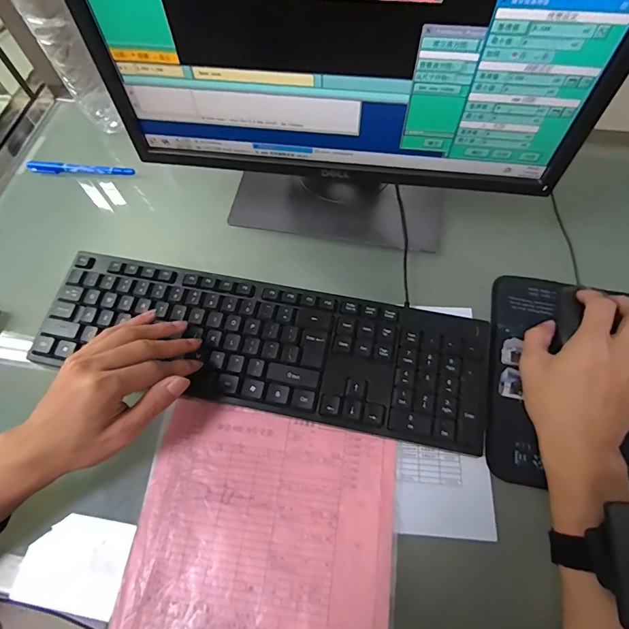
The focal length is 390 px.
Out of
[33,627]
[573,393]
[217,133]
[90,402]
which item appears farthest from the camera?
[33,627]

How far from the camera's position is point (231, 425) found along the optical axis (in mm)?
364

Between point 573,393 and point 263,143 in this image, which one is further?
point 263,143

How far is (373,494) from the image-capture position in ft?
1.097

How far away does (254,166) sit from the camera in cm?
39.6

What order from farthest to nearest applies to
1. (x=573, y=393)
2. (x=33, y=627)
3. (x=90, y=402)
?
(x=33, y=627) > (x=573, y=393) > (x=90, y=402)

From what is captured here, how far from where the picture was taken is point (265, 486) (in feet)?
1.120

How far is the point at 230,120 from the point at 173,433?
290 mm

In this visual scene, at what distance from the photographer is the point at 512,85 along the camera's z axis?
29.4 cm

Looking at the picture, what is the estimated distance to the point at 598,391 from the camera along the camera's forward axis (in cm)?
30.6

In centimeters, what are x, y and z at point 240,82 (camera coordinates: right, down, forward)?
(-6.1, -19.1, 32.3)

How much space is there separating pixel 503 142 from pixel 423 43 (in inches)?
4.38

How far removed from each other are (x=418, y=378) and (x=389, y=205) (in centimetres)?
21.5

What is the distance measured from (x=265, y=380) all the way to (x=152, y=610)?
0.640 ft

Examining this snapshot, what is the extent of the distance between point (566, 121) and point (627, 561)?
31.2 centimetres

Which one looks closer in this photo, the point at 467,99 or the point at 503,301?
the point at 467,99

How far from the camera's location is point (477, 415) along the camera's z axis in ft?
1.118

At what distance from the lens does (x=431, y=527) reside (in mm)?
324

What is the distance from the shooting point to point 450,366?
357 mm

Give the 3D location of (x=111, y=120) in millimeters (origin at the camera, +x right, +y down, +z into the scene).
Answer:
(-279, -266, 539)

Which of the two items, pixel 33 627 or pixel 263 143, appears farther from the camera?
pixel 33 627

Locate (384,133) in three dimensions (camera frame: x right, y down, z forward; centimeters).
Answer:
(6.1, -15.9, 34.5)

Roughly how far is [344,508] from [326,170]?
1.010ft
